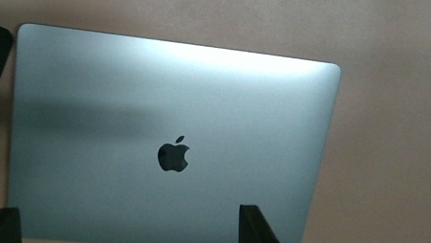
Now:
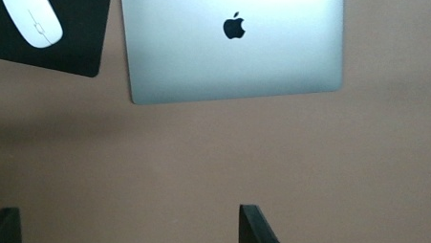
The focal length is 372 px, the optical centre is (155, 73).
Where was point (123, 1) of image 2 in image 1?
[17, 86]
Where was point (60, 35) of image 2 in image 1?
out of view
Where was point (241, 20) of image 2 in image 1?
[185, 148]
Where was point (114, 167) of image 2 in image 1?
out of view
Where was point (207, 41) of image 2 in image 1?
[132, 167]
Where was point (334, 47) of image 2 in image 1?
[301, 203]
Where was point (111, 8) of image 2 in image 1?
out of view
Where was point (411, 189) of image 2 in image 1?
out of view
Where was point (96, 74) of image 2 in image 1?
out of view
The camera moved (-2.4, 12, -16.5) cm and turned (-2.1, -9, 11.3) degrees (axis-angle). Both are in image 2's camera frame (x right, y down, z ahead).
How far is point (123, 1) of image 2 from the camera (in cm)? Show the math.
Match in image 1: (17, 86)
Lens distortion: small
Without the rotation = (17, 86) rotated by (2.1, 9, -11.3) degrees = (84, 92)
Disparity in y = 92 - 1 = 91 px
Pixels from centre = 92 - 73 = 19 px
Depth = (focal length * move down - pixels from centre * move ahead) / disparity = (372 * 12 - 19 * (-16.5)) / 91 = (4464 - (-313.5)) / 91 = 4777.5 / 91 = 52.5 cm
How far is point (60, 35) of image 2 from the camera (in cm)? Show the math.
Match in image 1: out of view, so can't triangulate
Depth by eye ~ 52.8 cm
